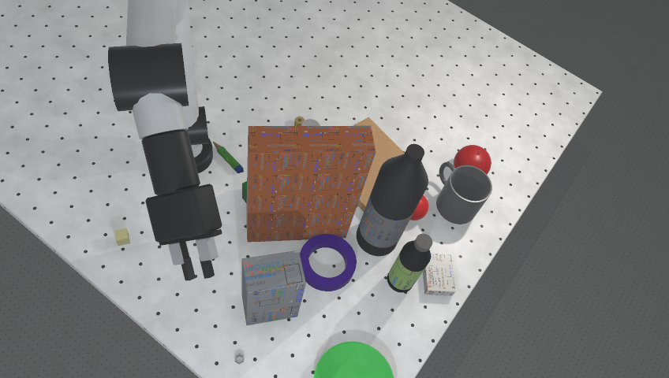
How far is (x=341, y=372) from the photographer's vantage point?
3.356ft

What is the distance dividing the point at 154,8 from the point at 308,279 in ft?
1.94

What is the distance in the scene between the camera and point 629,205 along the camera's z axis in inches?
88.99

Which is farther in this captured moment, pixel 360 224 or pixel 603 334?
pixel 603 334

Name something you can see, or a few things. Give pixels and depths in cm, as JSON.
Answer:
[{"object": "bottle", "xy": [410, 264], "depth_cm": 102.0}, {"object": "box", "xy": [272, 287], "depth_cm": 91.8}, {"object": "cube", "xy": [121, 236], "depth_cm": 108.0}]

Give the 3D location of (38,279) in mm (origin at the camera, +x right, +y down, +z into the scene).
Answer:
(-929, 283, 1774)

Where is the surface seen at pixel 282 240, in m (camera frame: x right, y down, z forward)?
(-0.106, 0.105, 1.147)

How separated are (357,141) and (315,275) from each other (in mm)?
311

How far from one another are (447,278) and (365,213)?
0.22m

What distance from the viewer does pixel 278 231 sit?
110.9 centimetres

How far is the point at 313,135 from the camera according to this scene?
2.984ft

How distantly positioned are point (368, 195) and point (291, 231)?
0.633ft

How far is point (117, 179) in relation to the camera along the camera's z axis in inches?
46.02

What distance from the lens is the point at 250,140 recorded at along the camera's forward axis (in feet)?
2.91

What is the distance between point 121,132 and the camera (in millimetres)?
1230

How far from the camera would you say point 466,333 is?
1879 millimetres

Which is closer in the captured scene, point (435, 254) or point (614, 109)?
point (435, 254)
